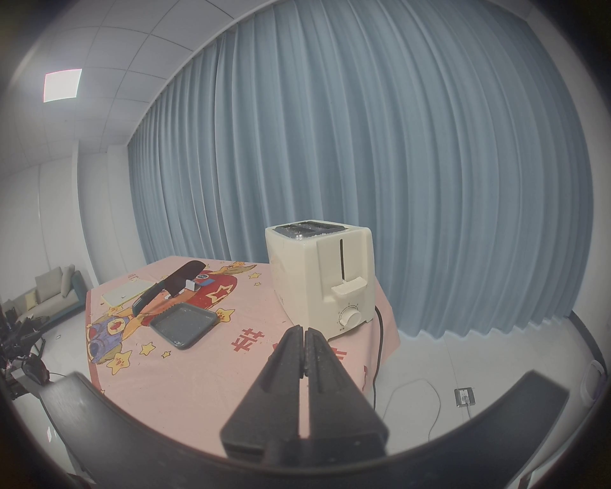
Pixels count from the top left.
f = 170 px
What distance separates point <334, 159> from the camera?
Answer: 0.898 m
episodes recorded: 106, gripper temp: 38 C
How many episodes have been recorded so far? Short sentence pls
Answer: 106 episodes have been recorded.
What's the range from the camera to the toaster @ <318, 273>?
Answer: 0.201 m
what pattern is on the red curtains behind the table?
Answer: The curtains are blue-grey and plain.
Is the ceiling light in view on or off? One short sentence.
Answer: The ceiling light is on.
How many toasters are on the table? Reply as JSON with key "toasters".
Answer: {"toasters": 1}
